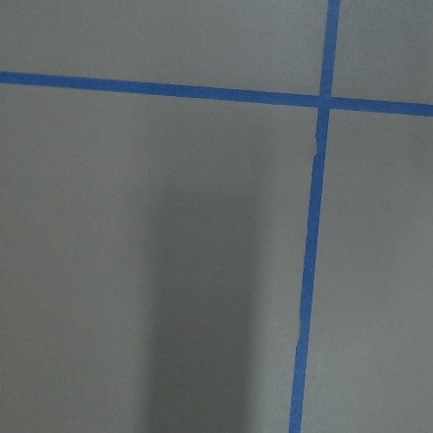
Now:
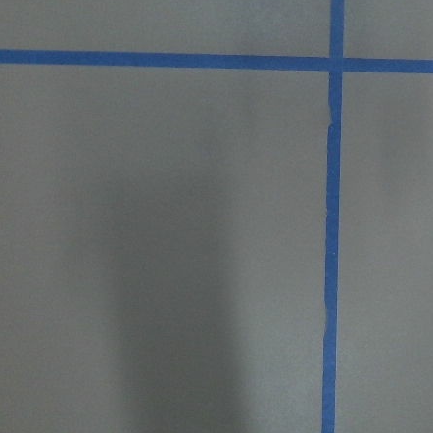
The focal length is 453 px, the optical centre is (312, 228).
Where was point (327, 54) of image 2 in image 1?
[317, 93]
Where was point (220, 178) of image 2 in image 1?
[215, 195]
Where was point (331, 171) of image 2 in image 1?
[314, 196]
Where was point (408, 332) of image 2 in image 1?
[375, 349]
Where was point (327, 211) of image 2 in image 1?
[308, 231]
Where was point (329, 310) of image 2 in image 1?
[303, 321]
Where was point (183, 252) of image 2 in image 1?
[177, 258]
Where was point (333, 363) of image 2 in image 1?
[303, 372]
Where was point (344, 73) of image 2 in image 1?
[331, 111]
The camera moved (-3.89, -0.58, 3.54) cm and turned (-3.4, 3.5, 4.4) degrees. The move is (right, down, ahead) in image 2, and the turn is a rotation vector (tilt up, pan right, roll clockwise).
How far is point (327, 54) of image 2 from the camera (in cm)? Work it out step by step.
Same point in image 1: (317, 93)
Lens distortion: small
Corrected for the turn = (317, 93) rotated by (3.4, -3.5, -4.4) degrees = (277, 64)
Parallax in x = 277 − 327 = -50 px
Pixels from centre = 277 − 312 = -35 px
Depth = (focal length × move right − pixels from centre × move ahead) / parallax = (453 × (-3.89) − (-35) × 3.54) / (-50) = (-1762.17 − (-123.9)) / (-50) = -1638.27 / (-50) = 32.8 cm
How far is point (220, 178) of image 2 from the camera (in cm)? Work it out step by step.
Same point in image 1: (215, 195)
Lens distortion: small
Corrected for the turn = (215, 195) rotated by (3.4, -3.5, -4.4) degrees = (182, 176)
Parallax in x = 182 − 220 = -38 px
Pixels from centre = 182 − 312 = -130 px
Depth = (focal length × move right − pixels from centre × move ahead) / parallax = (453 × (-3.89) − (-130) × 3.54) / (-38) = (-1762.17 − (-460.2)) / (-38) = -1301.97 / (-38) = 34.3 cm
